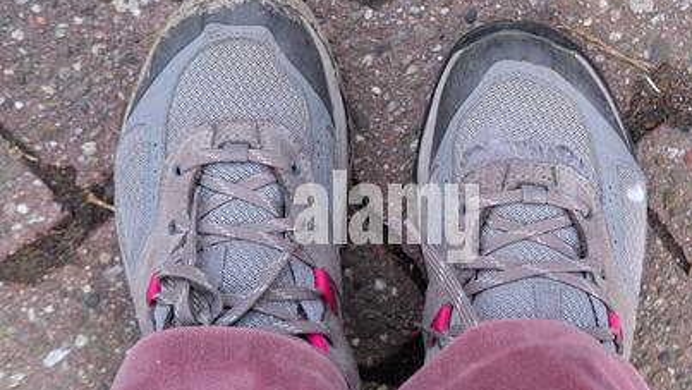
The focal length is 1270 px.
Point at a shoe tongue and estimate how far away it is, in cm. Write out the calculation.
Pixel: (249, 255)
Endpoints: (220, 164), (275, 323)
Size in pixels = sqrt((275 - 220)^2 + (323 - 164)^2) = 168 px
True size: about 7.6 cm
Depth = focal length * true size / size in pixels = 1270 * 7.6 / 168 = 57.5 cm
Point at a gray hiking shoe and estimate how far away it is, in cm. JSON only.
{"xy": [232, 174], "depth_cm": 59.3}
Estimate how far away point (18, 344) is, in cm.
62.3
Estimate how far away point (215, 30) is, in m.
0.617
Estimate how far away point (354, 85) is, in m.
0.636
